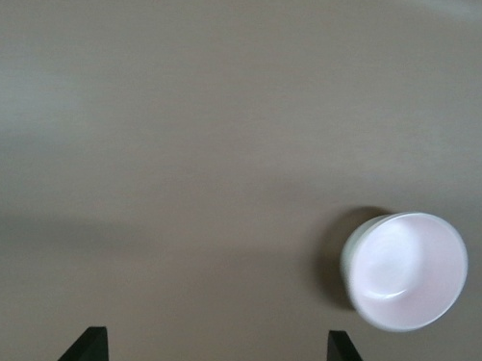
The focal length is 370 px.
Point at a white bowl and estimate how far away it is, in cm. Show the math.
Pixel: (404, 261)
Edges: (346, 280), (466, 262)
Size in pixels = √((466 - 346)² + (280 - 262)²) = 121 px
Physical size ≈ 12.1 cm
Depth = focal length · physical size / size in pixels = 370 · 12.1 / 121 = 37.0 cm
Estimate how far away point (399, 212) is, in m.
0.396
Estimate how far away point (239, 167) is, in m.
0.372
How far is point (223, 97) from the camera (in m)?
0.360
